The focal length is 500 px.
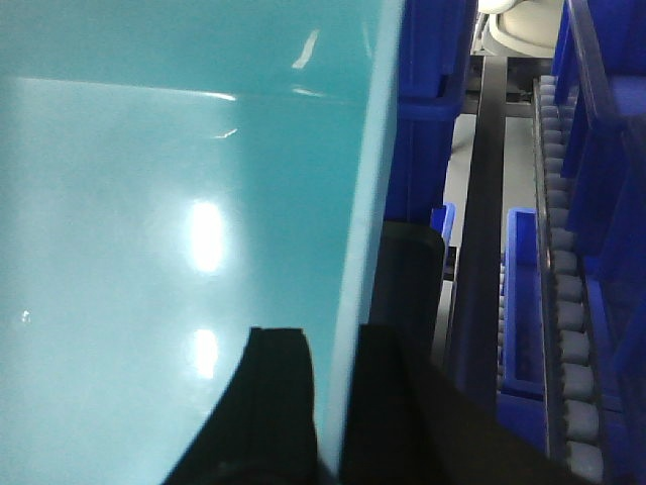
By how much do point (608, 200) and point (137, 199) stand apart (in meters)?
0.462

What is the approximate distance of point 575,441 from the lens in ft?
1.268

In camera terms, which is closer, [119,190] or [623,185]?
[119,190]

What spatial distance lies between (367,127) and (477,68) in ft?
2.506

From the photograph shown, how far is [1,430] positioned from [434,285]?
1.243ft

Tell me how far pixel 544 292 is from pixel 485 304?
9.9 cm

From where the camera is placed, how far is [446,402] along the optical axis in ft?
0.265

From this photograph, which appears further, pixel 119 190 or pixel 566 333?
pixel 566 333

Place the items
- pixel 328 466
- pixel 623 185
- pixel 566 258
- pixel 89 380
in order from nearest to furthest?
pixel 328 466, pixel 89 380, pixel 623 185, pixel 566 258

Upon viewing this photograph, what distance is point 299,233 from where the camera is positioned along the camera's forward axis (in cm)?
21.3

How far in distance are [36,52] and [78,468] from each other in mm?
178

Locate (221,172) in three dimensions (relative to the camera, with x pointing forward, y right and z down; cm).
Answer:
(21.7, -4.4, -2.4)

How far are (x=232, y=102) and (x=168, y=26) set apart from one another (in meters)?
0.040

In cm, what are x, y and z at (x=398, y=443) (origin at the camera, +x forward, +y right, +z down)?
(7.6, 1.1, 3.3)

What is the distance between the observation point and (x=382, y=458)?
73 mm

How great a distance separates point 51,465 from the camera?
198 mm

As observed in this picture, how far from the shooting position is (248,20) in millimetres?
205

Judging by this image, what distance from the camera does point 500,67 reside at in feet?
2.662

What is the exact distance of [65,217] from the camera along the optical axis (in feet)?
0.703

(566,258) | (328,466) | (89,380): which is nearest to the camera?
(328,466)

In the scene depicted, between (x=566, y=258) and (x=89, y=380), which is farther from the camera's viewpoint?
(x=566, y=258)

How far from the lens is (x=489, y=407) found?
406mm

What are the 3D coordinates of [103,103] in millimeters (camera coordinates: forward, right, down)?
(228, -99, -56)
